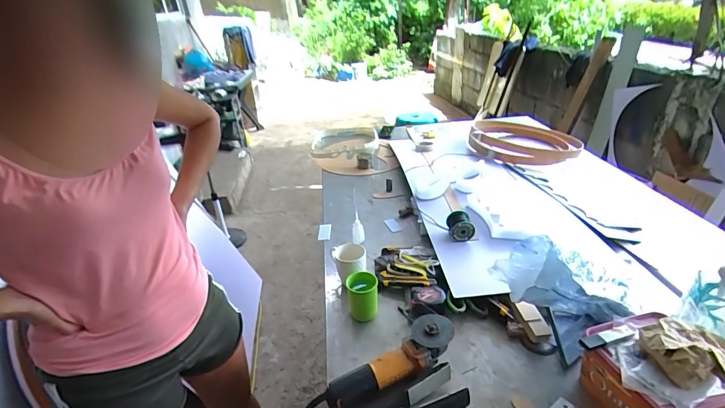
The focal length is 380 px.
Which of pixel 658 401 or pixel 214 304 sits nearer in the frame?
pixel 658 401

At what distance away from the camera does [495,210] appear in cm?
127.1

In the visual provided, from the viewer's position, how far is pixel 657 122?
220.2 cm

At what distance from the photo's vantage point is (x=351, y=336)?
2.976 ft

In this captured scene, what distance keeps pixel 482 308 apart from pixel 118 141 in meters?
0.833

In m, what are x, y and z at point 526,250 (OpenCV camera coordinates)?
(0.363, 0.104, 0.852)

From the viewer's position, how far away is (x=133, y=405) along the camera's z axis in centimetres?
69.1

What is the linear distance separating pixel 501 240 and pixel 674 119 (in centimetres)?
173.4

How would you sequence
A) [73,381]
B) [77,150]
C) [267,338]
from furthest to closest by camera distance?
[267,338]
[73,381]
[77,150]

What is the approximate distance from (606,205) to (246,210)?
226.5cm

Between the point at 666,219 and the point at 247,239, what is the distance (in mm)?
2144

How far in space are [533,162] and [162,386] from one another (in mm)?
1481

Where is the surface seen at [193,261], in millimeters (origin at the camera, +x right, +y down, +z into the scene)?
(-347, 117, 789)

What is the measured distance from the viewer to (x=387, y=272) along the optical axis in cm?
105.0

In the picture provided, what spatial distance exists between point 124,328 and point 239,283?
4.471 feet

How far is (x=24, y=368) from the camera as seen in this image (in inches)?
38.73

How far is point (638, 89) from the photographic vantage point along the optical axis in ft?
7.623

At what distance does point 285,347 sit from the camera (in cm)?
178.8

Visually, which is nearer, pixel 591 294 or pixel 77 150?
pixel 77 150

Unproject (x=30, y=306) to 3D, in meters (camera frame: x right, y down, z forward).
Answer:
(-0.498, 0.154, 0.577)

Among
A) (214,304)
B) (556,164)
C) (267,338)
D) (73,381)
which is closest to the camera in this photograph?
(73,381)

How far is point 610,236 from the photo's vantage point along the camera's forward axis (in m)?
1.155
